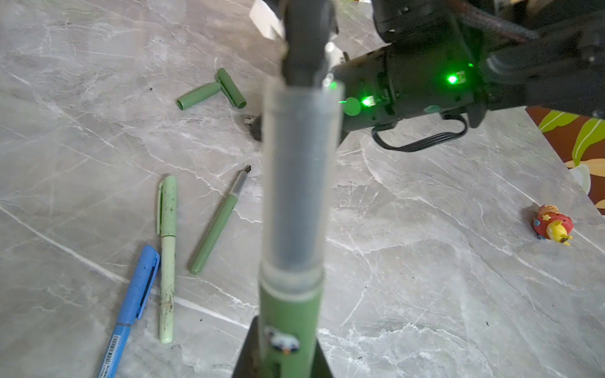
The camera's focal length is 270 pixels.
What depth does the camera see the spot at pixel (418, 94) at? 7.8 inches
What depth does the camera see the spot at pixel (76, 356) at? 7.5 inches
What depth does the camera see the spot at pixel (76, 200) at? 9.0 inches
